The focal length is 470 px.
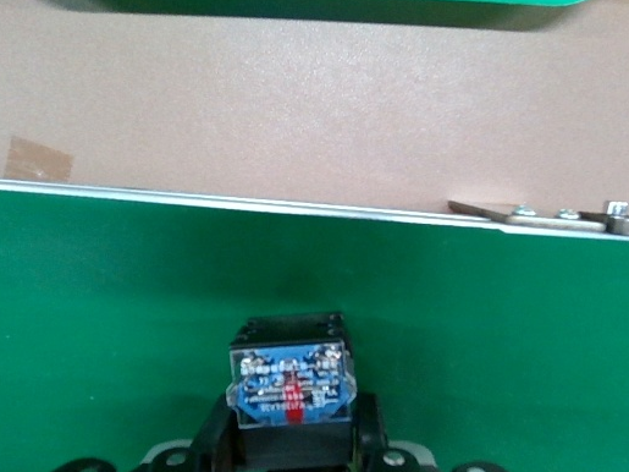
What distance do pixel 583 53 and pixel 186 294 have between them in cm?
19.3

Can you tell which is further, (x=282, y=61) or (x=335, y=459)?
(x=282, y=61)

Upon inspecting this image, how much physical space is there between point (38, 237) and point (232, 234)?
2.48 inches

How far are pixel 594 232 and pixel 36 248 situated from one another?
0.180 m

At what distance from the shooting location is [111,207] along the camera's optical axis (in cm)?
15.2

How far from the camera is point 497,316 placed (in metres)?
0.153

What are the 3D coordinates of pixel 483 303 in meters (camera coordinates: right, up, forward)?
(0.055, -0.022, 0.152)

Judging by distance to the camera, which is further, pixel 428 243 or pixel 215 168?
pixel 215 168

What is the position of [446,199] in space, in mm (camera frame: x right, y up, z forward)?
(61, 17, 216)

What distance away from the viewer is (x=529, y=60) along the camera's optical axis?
0.204 meters

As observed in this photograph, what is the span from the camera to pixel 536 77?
0.673ft

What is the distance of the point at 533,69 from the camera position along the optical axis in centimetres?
20.5

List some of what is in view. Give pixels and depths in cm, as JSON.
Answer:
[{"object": "yellow-orange capped button", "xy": [293, 388], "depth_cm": 13.7}]

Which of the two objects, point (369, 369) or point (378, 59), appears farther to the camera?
point (378, 59)

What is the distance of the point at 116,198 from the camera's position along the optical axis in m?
0.152

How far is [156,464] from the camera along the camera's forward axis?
0.377 ft

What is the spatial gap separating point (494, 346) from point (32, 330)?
0.506 feet

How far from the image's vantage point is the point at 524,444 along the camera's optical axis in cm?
16.0
